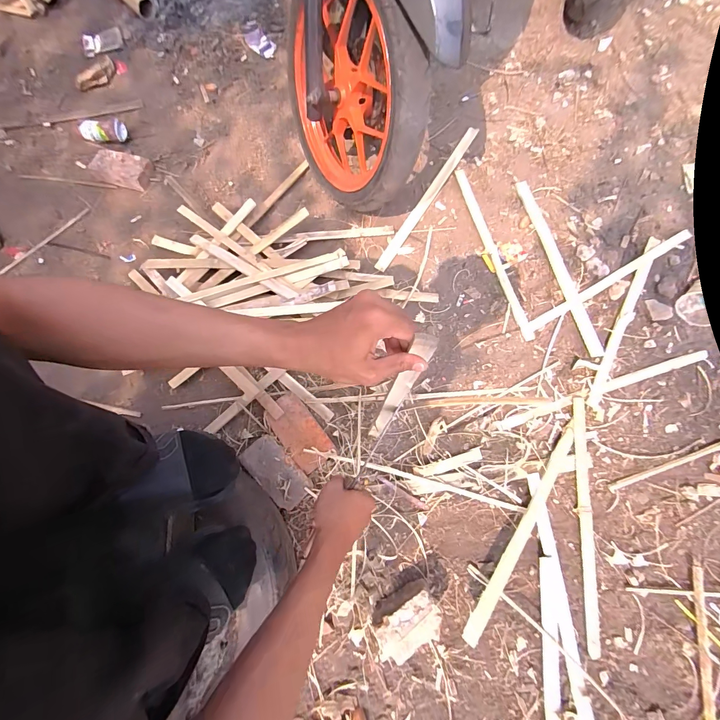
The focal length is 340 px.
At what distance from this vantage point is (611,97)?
1.099 m

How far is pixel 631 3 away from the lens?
49.17 inches

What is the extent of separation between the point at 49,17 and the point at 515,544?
210.1 centimetres

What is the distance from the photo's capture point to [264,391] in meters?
0.774

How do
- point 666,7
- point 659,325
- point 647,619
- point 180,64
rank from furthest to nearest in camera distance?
point 666,7, point 180,64, point 659,325, point 647,619

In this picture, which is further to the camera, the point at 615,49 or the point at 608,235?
the point at 615,49

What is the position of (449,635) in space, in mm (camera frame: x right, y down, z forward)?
(177, 550, 677)

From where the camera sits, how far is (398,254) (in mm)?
927

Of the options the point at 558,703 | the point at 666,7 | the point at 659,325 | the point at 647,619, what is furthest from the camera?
the point at 666,7

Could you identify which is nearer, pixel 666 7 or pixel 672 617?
pixel 672 617

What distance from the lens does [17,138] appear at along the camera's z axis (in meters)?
1.061

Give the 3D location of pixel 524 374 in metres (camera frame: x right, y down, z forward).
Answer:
(0.398, 0.037, 0.828)

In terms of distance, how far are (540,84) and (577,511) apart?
1268 mm

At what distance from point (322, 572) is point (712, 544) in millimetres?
892

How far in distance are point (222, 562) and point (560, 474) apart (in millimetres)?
703

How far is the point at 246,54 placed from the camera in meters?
1.105

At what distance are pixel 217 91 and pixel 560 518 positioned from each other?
4.949ft

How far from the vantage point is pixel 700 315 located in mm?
874

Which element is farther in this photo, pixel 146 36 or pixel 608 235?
pixel 146 36

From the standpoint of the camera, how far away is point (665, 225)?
96.6 cm

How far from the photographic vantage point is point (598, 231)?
0.949m

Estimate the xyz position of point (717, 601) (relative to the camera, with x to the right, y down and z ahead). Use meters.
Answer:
(0.733, 0.497, 0.700)

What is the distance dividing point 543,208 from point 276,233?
0.746 m
